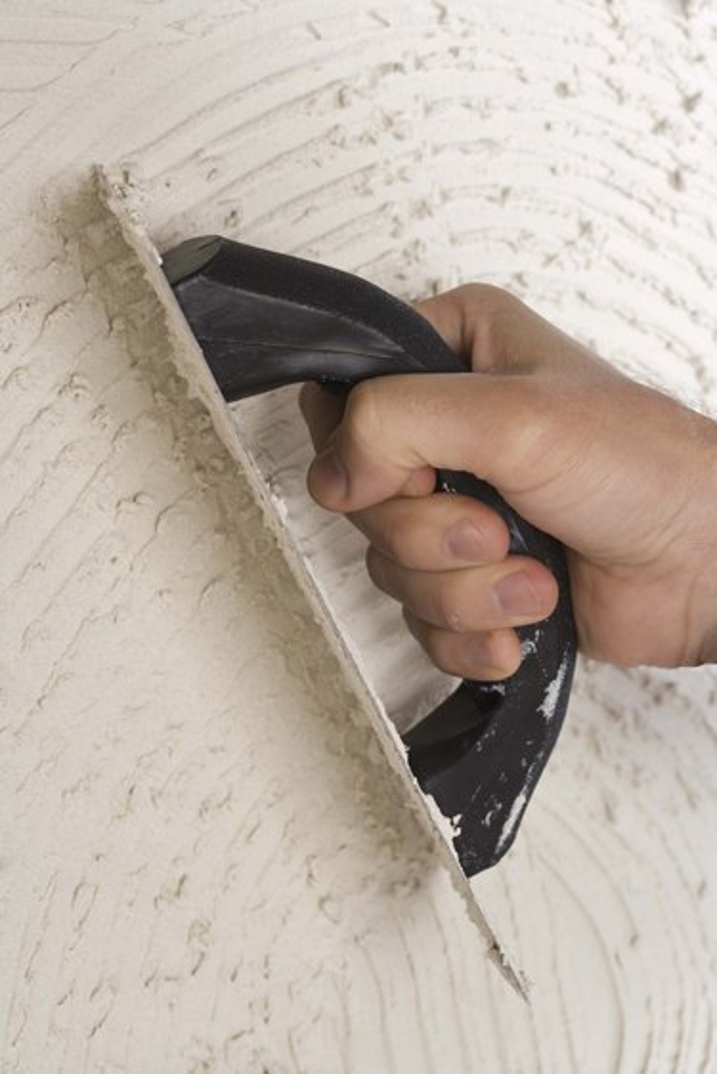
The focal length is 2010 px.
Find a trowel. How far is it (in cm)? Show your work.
Pixel: (337, 352)
Endpoints: (102, 169), (515, 983)
Size in pixels = √((515 − 102)² + (983 − 169)²) = 913 px
Real size ≈ 24.0 cm
Distance = focal length × real size / size in pixels = 2010 × 24.0 / 913 = 52.8 cm
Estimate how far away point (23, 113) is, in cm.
49.8
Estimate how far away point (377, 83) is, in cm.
56.7
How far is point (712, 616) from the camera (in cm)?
64.8
